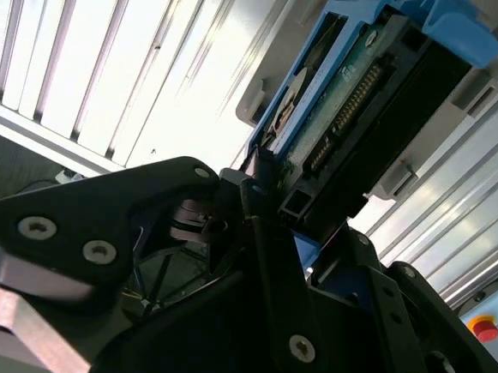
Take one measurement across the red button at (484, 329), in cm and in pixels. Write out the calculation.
Real span ≈ 2.9 cm
Endpoints: (479, 322), (492, 340)
Apparent span = √((492 − 479)² + (340 − 322)²) = 22 px
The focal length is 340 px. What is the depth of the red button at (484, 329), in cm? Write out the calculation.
Depth = focal length × real span / apparent span = 340 × 2.9 / 22 = 44.8 cm
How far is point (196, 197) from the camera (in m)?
0.107
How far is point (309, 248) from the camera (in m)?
0.125
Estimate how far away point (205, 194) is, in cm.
10.9
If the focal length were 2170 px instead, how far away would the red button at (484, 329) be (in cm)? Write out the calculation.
Depth = focal length × real span / apparent span = 2170 × 2.9 / 22 = 286.0 cm
